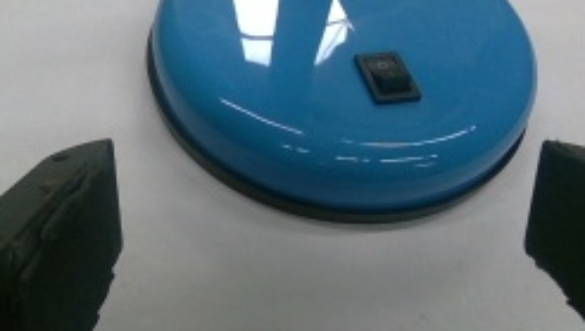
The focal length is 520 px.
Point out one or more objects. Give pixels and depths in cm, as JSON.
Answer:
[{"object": "small black rocker switch", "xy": [386, 77], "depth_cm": 16.3}]

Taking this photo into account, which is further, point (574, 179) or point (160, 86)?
point (160, 86)

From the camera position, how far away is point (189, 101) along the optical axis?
16.0cm

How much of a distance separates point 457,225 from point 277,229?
0.058 meters

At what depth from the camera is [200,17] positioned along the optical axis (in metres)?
0.174

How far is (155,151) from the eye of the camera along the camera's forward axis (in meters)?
0.168

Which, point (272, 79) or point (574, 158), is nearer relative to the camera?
point (574, 158)

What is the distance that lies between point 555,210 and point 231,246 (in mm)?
88

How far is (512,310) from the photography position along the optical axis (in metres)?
0.150

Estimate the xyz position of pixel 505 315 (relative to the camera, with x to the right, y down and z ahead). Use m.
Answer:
(0.060, 0.043, 0.149)

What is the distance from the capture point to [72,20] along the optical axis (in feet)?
0.659

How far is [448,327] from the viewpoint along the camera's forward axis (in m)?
0.145

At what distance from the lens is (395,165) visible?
0.153 metres

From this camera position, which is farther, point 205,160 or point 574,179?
point 205,160

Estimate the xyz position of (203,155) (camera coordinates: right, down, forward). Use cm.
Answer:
(-2.9, -0.3, 16.3)

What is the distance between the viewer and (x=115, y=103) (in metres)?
0.178

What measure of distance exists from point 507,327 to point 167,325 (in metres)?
0.094

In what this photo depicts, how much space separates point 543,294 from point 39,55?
0.188m
